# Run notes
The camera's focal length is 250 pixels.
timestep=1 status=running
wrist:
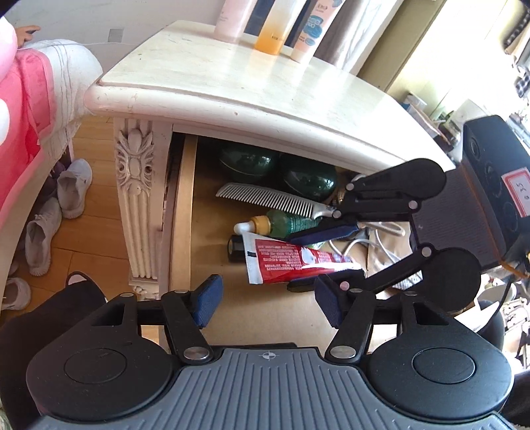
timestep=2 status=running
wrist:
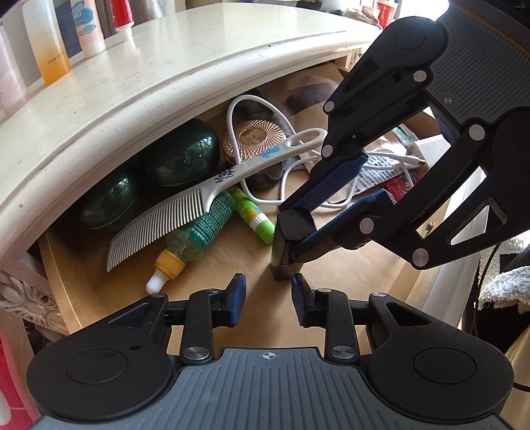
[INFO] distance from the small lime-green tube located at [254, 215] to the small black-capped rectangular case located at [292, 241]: 78mm
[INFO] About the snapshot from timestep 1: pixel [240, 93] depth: 177mm
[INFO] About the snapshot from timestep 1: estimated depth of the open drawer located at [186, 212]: 173mm
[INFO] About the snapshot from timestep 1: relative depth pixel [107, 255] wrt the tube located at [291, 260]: 381mm
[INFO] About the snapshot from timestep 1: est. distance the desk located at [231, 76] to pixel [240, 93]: 41mm
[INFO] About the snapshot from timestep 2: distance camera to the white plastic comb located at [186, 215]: 171mm
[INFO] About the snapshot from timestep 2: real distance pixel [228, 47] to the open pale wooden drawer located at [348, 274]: 203mm
